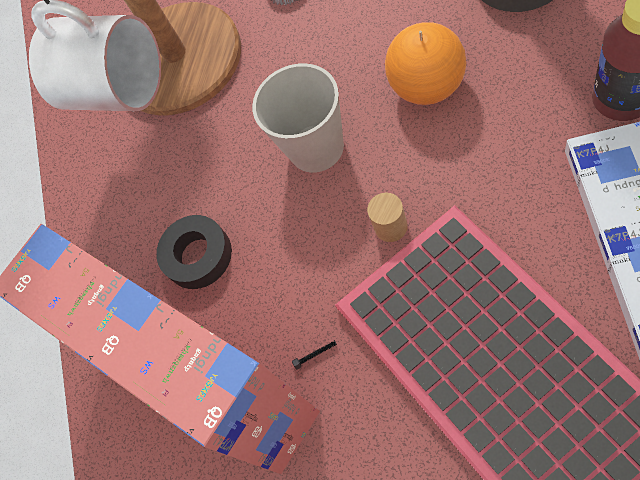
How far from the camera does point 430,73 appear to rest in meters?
0.58

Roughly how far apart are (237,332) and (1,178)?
1.27 meters

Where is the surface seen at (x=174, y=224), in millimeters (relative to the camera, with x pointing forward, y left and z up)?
(627, 131, 14)

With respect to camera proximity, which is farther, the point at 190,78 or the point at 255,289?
the point at 190,78

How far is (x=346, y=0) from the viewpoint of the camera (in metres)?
0.71

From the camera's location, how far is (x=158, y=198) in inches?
26.20

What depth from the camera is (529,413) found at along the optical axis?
498 millimetres

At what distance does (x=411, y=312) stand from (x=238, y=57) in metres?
0.33

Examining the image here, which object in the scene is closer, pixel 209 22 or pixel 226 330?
pixel 226 330

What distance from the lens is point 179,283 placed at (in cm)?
60.9

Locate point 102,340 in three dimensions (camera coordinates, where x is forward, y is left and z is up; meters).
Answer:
(0.437, 0.137, -0.063)

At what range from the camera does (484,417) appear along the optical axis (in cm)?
50.1

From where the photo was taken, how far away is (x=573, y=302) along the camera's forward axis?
1.758 feet

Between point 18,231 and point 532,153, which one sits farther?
point 18,231

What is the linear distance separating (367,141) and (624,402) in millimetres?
305

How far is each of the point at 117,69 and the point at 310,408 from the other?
355mm

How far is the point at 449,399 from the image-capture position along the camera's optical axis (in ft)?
1.68

